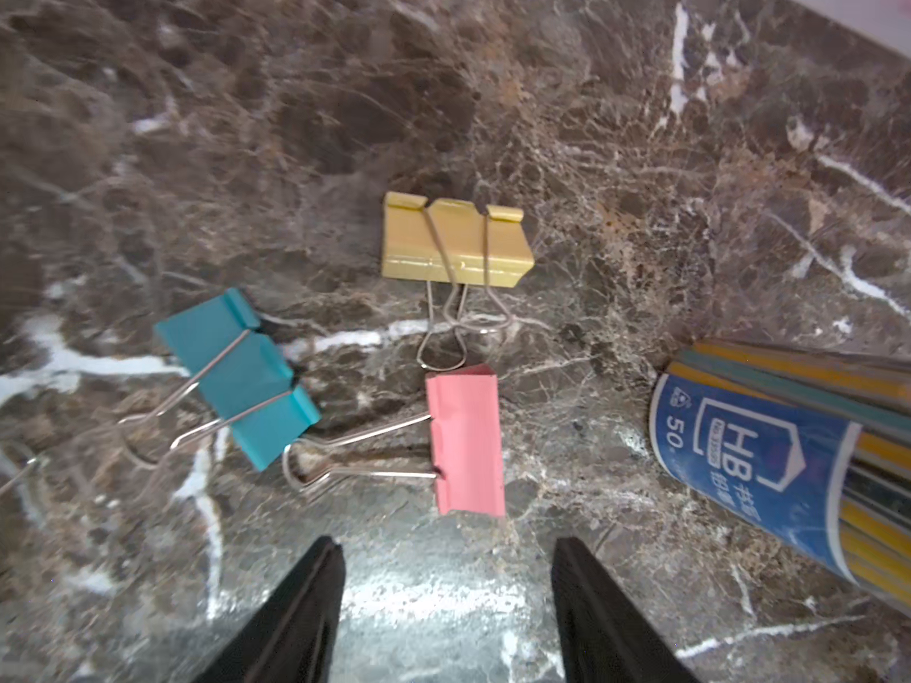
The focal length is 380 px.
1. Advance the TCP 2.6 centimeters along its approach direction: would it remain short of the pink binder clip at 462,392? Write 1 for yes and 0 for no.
1
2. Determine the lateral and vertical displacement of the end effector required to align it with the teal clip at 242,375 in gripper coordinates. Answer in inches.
The alignment correction needed for the teal clip at 242,375 in gripper coordinates is 2.6 inches to the left and 0.9 inches up.
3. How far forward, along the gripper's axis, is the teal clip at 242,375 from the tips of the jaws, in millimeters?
Around 43 millimeters to go.
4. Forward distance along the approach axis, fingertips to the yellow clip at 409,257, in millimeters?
61 millimeters forward.
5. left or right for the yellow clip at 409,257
Easy: left.
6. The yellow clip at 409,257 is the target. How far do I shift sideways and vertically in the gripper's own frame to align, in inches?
Move 0.5 inches to the left and 2.1 inches up.
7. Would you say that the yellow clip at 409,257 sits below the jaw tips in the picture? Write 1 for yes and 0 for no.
0.
